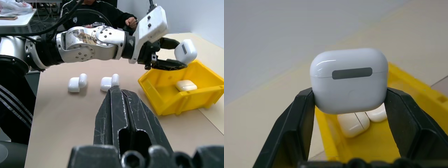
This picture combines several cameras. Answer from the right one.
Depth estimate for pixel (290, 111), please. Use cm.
6.8
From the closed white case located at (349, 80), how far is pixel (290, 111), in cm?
3.8
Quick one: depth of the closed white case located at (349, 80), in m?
0.084
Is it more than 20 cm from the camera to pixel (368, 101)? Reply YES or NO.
NO
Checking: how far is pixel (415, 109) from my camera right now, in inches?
2.6
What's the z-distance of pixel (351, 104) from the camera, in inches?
3.5
